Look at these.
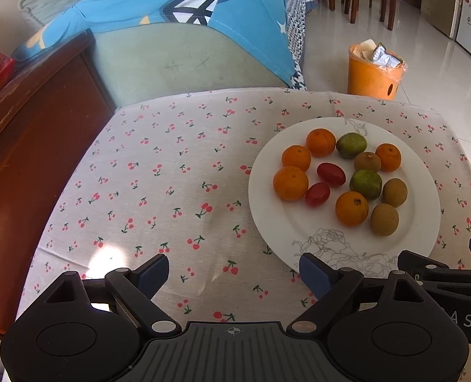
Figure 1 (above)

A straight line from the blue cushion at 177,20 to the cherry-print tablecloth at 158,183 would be 9 inches long.
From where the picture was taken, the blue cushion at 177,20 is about 10 inches away.
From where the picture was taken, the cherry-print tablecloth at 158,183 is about 11 inches away.
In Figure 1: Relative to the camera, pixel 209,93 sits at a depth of 14 inches.
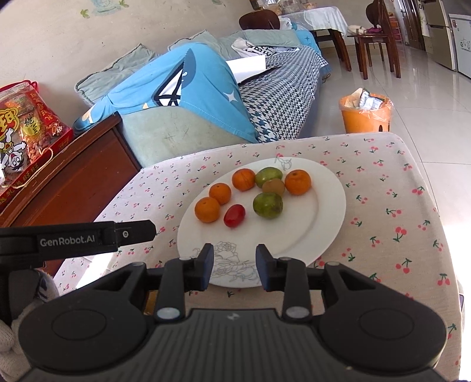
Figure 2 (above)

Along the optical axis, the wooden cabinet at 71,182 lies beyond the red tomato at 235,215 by 5 inches.
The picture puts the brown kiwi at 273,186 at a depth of 10 inches.
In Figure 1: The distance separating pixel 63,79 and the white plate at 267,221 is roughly 14 inches.
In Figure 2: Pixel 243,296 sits 7 inches from the camera.
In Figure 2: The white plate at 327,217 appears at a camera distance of 8 inches.
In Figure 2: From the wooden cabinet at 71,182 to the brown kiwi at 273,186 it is 17 inches.
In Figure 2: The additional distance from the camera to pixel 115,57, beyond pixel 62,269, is 18 inches.
